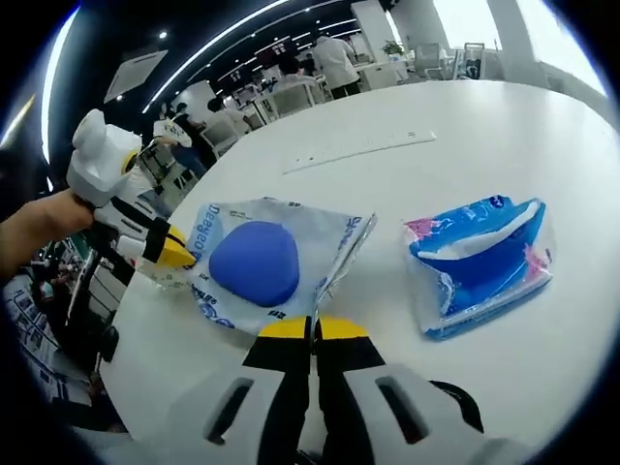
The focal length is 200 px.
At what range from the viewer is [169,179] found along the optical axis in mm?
3890

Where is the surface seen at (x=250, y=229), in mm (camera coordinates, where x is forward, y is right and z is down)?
(190, -60, 0)

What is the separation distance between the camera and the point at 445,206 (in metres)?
0.181

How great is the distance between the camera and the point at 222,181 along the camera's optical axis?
53.2 cm

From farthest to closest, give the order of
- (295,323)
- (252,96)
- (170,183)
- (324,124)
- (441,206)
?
(170,183) → (252,96) → (324,124) → (441,206) → (295,323)

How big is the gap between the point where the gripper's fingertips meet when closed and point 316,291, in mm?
18

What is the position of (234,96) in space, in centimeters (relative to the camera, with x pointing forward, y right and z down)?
(275.1, -133.0, -226.4)

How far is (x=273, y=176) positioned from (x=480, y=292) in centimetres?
38.1

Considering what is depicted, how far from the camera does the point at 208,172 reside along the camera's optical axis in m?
0.711

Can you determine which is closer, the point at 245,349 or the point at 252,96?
the point at 245,349

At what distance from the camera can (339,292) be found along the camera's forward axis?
170 mm

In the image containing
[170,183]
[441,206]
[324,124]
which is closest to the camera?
[441,206]

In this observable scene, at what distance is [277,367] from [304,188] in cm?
27.4

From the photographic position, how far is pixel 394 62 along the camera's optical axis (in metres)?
1.868

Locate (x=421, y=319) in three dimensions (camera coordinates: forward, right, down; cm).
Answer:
(11.9, 7.6, 6.3)

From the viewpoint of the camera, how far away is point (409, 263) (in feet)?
0.522

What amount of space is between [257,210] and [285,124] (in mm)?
670

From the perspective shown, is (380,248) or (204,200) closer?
(380,248)

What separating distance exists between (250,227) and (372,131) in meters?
0.328

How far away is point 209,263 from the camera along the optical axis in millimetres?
191

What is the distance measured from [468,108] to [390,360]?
53.6 centimetres

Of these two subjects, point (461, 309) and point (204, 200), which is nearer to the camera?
point (461, 309)

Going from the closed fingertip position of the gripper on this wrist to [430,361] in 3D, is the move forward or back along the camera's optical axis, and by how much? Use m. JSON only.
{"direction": "back", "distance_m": 0.028}

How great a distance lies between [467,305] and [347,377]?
0.106m

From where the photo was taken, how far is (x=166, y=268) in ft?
0.714

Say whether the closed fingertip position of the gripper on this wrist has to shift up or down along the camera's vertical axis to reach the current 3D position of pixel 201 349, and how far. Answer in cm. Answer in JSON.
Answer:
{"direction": "down", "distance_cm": 7.9}

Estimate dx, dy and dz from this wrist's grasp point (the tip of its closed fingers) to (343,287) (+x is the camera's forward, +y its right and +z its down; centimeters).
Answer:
(4.4, 1.5, -0.5)
